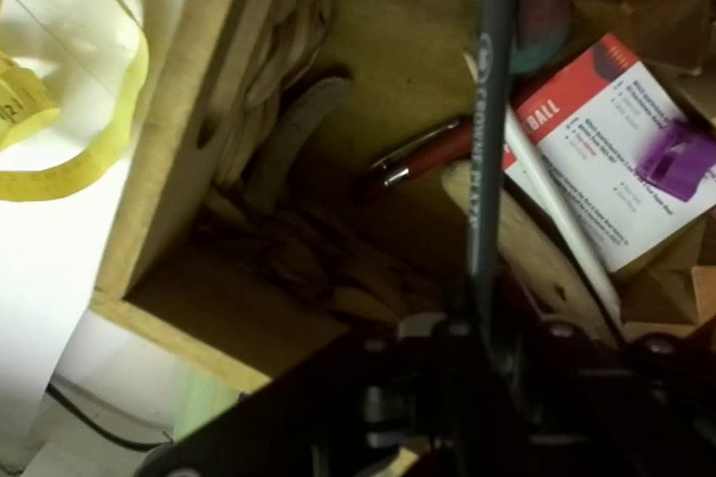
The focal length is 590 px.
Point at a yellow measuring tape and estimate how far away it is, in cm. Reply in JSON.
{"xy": [36, 185], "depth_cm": 25.8}
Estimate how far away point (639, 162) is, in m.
0.235
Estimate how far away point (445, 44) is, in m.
0.231
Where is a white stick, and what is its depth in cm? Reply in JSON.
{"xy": [558, 198], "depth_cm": 24.0}
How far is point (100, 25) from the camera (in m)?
0.255
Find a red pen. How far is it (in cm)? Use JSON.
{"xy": [429, 150], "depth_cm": 24.5}
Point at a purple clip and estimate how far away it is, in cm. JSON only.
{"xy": [680, 160], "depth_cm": 22.3}
